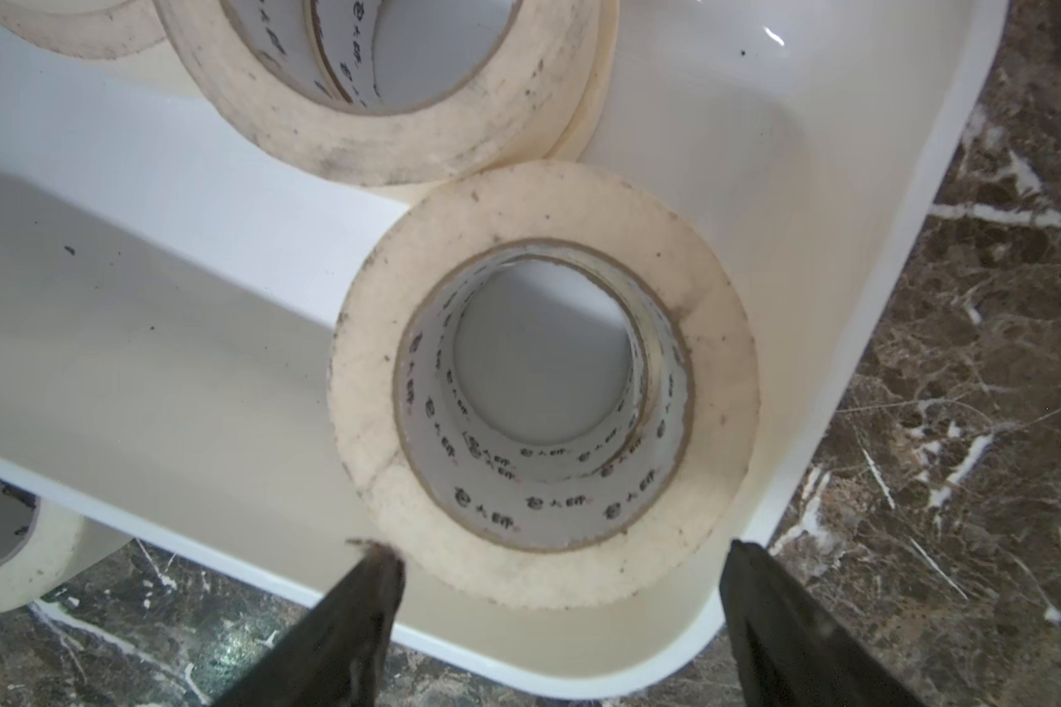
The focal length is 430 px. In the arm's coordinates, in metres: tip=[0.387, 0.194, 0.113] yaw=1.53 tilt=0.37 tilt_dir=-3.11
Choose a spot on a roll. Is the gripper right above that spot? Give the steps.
Roll: at (560, 523)
Going straight down, the gripper lands at: (573, 423)
Gap right in the picture: about -0.003 m
Gap up in the picture: about -0.008 m
Picture right, in the arm's axes = (cos(yaw), sin(yaw)) = (cos(1.53), sin(1.53)) = (0.041, 0.999)
Picture up, in the arm's axes = (-sin(yaw), cos(yaw)) = (-0.999, 0.041)
Move = gap right * picture right + gap up * picture up = -0.003 * (0.041, 0.999) + (-0.008) * (-0.999, 0.041) = (0.008, -0.003) m
Goal = tip + move = (0.387, 0.194) + (0.008, -0.003) = (0.395, 0.191) m
Distance to move = sqrt(0.008^2 + (-0.003)^2) = 0.009 m
Lined up (within 0.02 m)? 0.009 < 0.02, so yes
